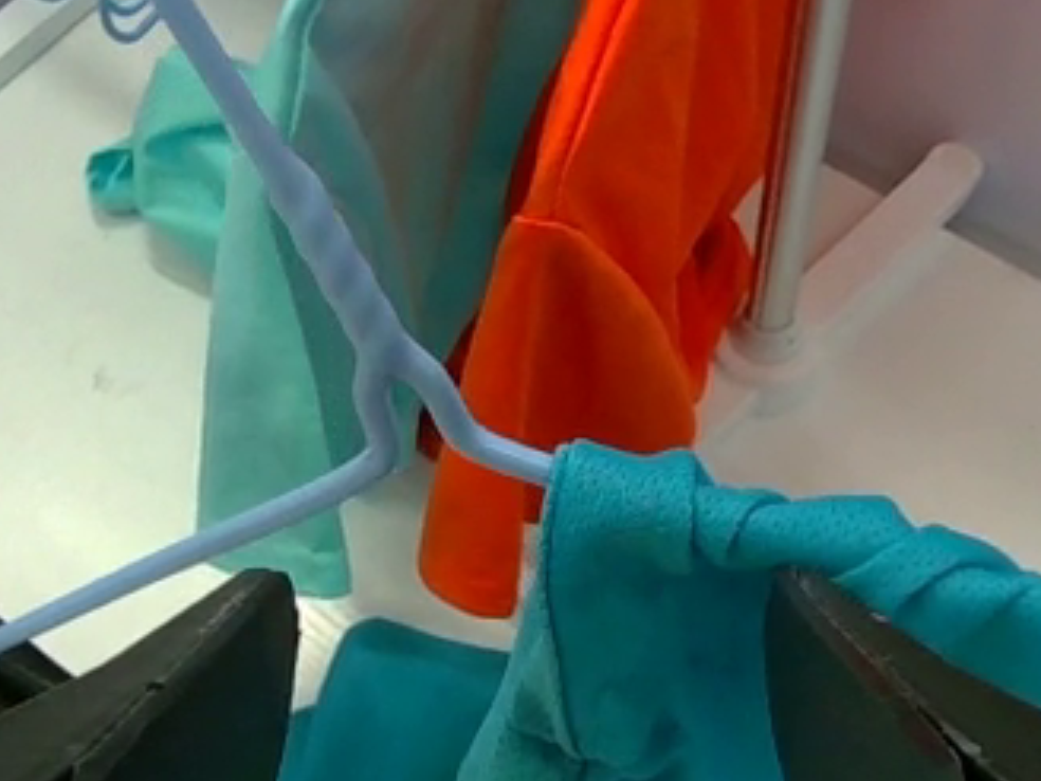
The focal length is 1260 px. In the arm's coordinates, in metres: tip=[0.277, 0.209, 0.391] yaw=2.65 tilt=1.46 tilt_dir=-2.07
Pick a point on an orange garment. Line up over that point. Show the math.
Orange garment: at (617, 284)
Going straight down, the gripper lands at: (527, 661)
Error right in the image ≈ 0.025 m
Error up in the image ≈ 0.174 m
Image right, in the arm's axes = (cos(yaw), sin(yaw)) = (cos(2.65), sin(2.65)) = (-0.882, 0.472)
Image up, in the arm's axes = (-sin(yaw), cos(yaw)) = (-0.472, -0.882)
Move = error right × image right + error up × image up = 0.025 × (-0.882, 0.472) + 0.174 × (-0.472, -0.882) = (-0.104, -0.142) m
Goal = tip + move = (0.277, 0.209) + (-0.104, -0.142) = (0.173, 0.067) m
Distance to move = √((-0.104)² + (-0.142)²) = 0.176 m
Lined up to begin with (within 0.02 m)? 0.176 ≥ 0.02, so no
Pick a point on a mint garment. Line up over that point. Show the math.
Mint garment: at (426, 20)
Going straight down, the gripper lands at: (527, 661)
Error right in the image ≈ -0.035 m
Error up in the image ≈ 0.274 m
Image right, in the arm's axes = (cos(yaw), sin(yaw)) = (cos(2.65), sin(2.65)) = (-0.882, 0.472)
Image up, in the arm's axes = (-sin(yaw), cos(yaw)) = (-0.472, -0.882)
Move = error right × image right + error up × image up = -0.035 × (-0.882, 0.472) + 0.274 × (-0.472, -0.882) = (-0.098, -0.258) m
Goal = tip + move = (0.277, 0.209) + (-0.098, -0.258) = (0.179, -0.049) m
Distance to move = √((-0.098)² + (-0.258)²) = 0.276 m
Lined up to begin with (within 0.02 m)? 0.276 ≥ 0.02, so no
